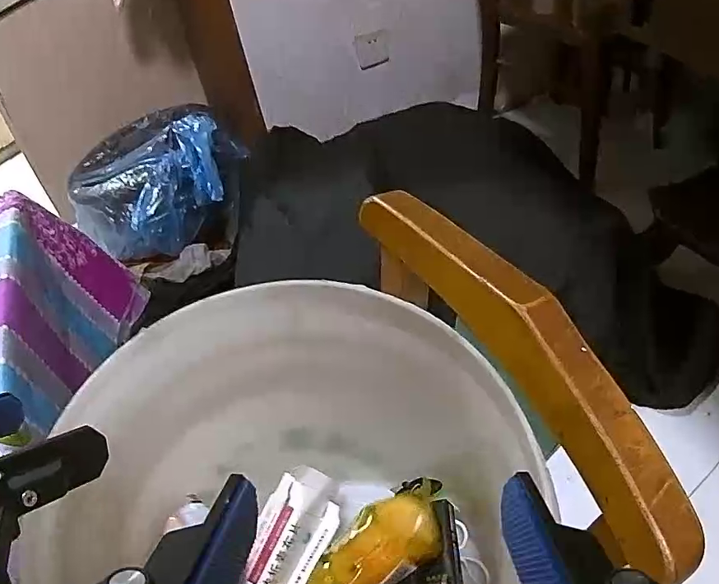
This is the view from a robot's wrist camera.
What's the distance to the point at (156,39) from the camera position? Answer in inches. A rough figure will do.
Answer: ~44 in
What's the distance to the point at (216,388) from the camera position? Answer in inches. A rough figure will do.
Answer: ~11 in
What's the distance to the point at (642,249) from the camera position? Answer in inches. A rough figure will do.
Answer: ~32 in
